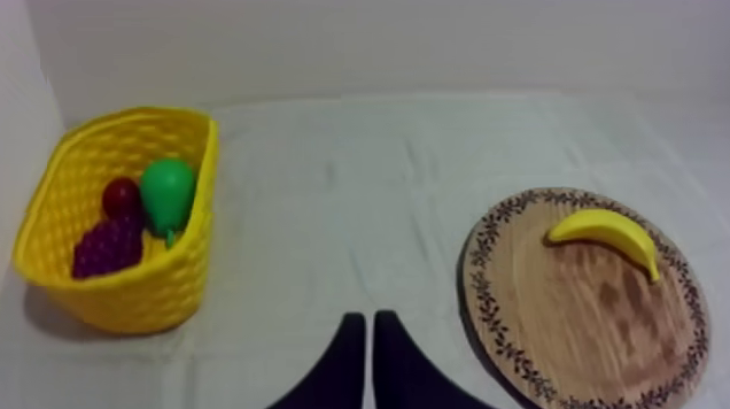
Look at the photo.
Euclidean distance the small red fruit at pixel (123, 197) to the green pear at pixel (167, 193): 6.2 cm.
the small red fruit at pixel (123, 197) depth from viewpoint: 44.1 cm.
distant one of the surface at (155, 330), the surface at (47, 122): The surface at (47, 122).
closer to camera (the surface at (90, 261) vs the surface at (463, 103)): The surface at (90, 261).
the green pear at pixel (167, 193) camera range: 43.3 cm.
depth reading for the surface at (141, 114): 45.1 cm.
